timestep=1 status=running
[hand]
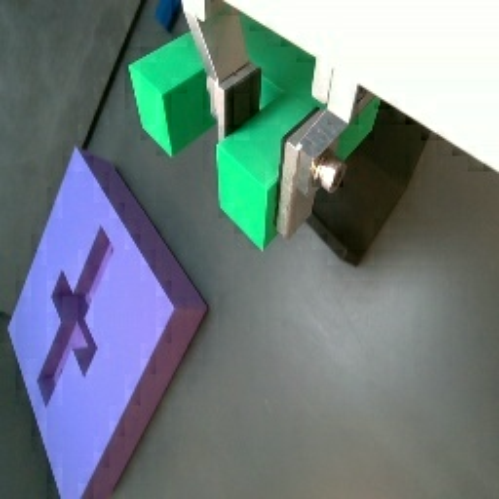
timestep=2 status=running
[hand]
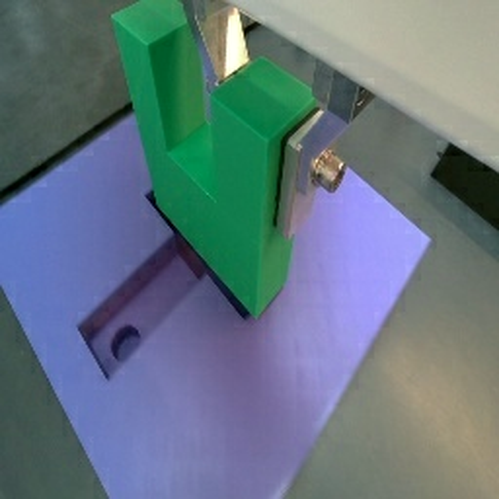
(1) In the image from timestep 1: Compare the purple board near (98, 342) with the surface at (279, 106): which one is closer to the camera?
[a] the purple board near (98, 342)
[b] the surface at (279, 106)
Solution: [b]
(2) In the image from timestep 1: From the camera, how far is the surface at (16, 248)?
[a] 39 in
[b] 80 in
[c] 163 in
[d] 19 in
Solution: [d]
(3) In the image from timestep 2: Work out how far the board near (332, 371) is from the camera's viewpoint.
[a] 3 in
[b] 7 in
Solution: [b]
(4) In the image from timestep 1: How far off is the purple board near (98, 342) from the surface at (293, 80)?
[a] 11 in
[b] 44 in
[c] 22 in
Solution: [a]
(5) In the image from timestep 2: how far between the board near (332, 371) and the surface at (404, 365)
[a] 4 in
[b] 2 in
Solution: [a]
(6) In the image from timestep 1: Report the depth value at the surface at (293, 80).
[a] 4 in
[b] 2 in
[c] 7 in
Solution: [c]
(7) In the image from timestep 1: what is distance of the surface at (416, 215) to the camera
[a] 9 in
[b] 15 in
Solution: [a]
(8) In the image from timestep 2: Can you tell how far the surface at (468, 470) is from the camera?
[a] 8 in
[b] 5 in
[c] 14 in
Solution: [a]
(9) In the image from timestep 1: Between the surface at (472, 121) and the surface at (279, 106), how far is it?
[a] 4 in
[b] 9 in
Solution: [a]
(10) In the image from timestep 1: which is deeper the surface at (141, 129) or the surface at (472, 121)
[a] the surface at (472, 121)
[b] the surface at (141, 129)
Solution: [b]
